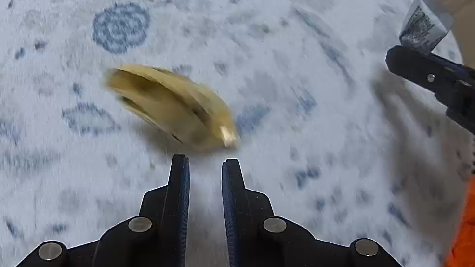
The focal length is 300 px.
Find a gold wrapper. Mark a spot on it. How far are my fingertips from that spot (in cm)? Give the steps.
Where the fingertips would meet: at (202, 169), depth ≈ 13.1 cm
Gold wrapper: at (182, 107), depth ≈ 14.0 cm
Forward = object depth − fingertip depth = 14.0 − 13.1 = 0.9 cm
Right of the fingertips ≈ -0.9 cm
Down from the fingertips ≈ -2.7 cm
Straight-line distance = √(forward² + right² + down²) = √(0.9² + (-0.9)² + (-2.7)²) = 3.0 cm
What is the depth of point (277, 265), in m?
0.066
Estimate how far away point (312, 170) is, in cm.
18.1
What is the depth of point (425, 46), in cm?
15.5
